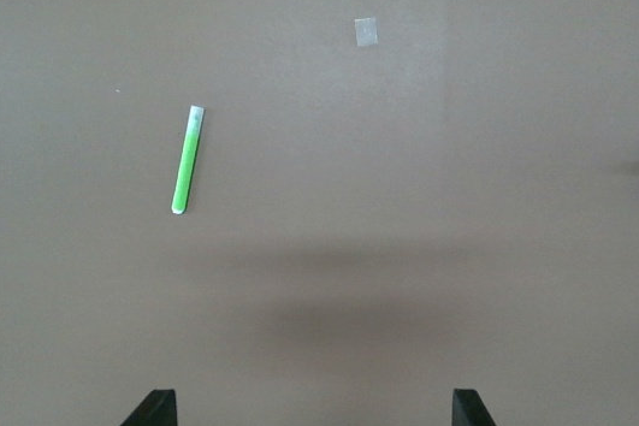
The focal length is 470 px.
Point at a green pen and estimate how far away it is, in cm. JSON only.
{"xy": [187, 161], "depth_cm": 55.5}
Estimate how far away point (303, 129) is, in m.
0.553
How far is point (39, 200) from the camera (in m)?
0.576
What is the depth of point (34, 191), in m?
0.575
